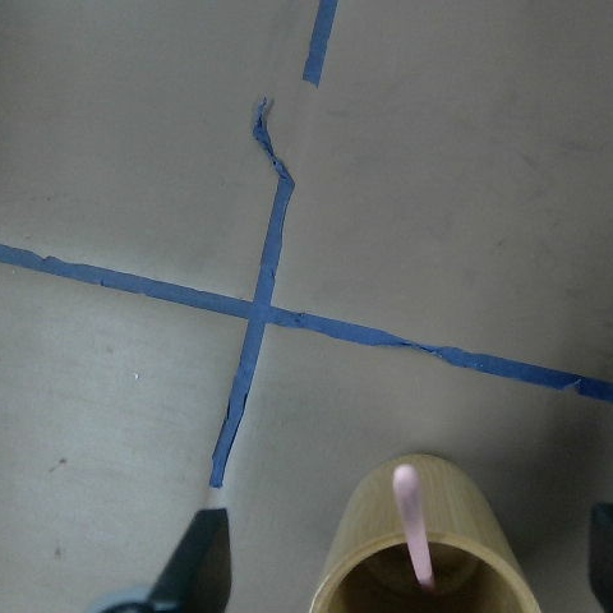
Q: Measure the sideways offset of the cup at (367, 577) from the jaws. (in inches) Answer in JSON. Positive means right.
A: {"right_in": -0.4}
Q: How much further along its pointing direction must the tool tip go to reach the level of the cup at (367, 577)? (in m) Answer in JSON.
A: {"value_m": 0.139}
